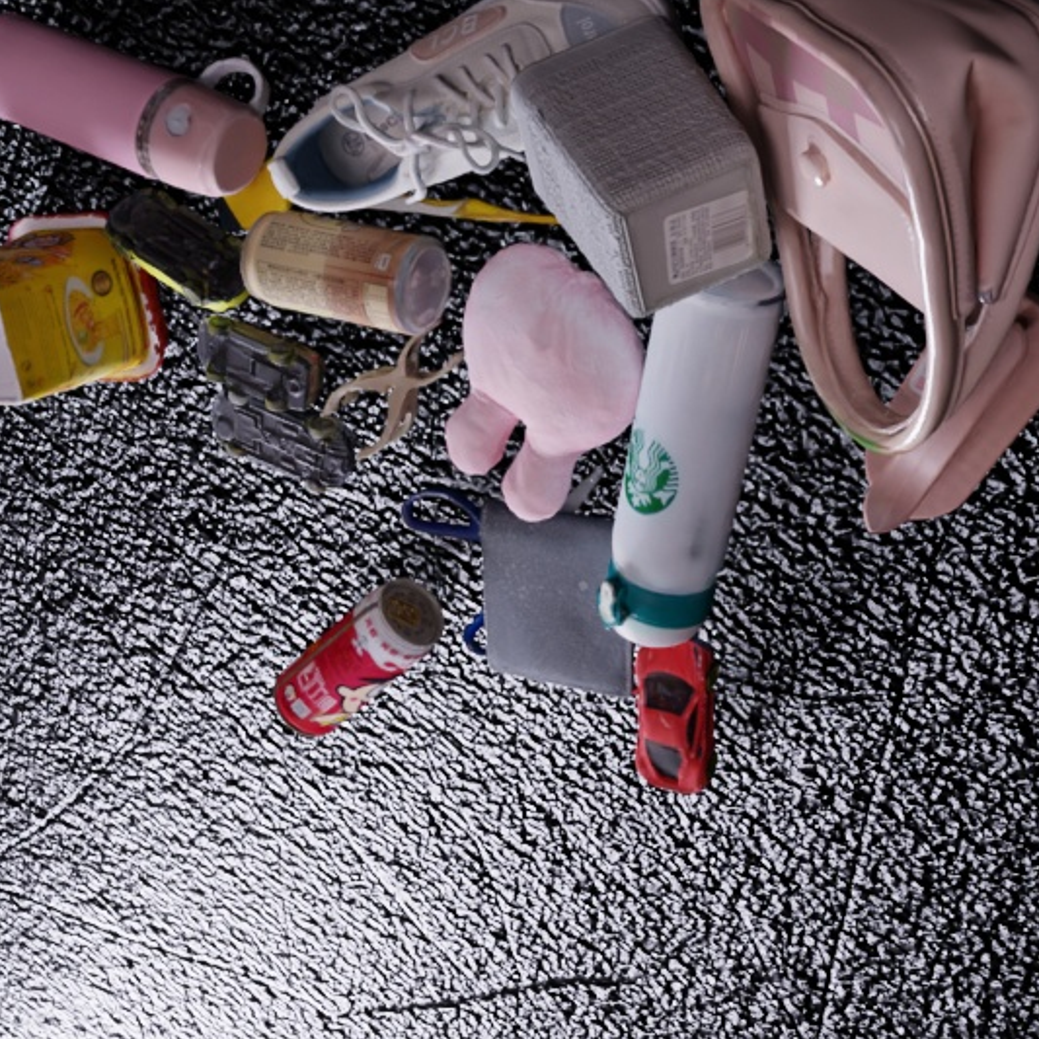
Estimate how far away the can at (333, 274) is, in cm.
105.3
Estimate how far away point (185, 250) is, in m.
1.11
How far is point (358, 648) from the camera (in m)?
1.14
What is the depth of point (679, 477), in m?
0.93
